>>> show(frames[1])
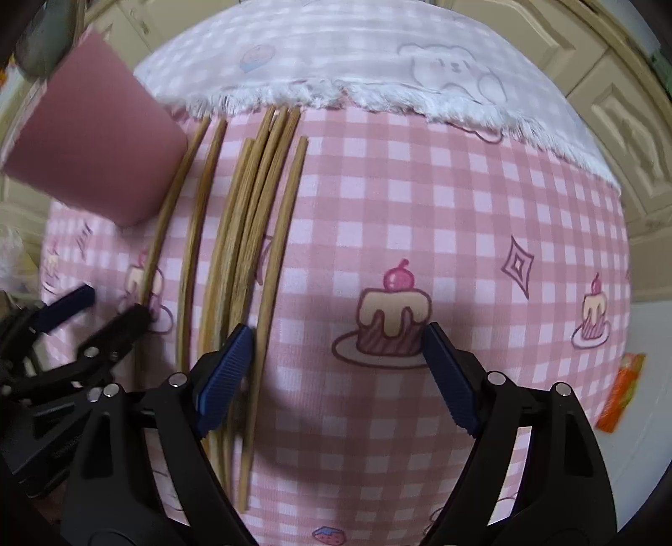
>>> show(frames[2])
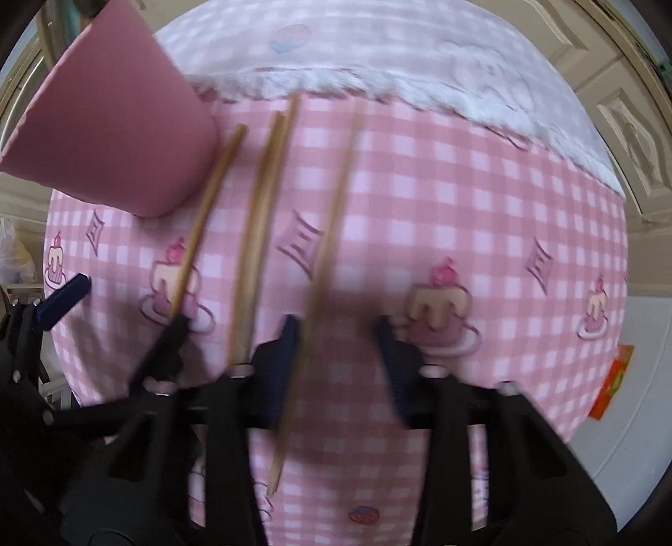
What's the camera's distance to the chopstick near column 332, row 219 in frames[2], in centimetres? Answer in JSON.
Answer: {"estimate_cm": 12.6}
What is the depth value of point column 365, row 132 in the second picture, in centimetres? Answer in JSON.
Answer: {"estimate_cm": 12.9}
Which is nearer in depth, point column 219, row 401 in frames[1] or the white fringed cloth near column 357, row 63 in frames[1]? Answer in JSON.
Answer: {"estimate": "point column 219, row 401 in frames[1]"}
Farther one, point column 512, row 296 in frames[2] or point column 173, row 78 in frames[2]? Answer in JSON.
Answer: {"estimate": "point column 512, row 296 in frames[2]"}
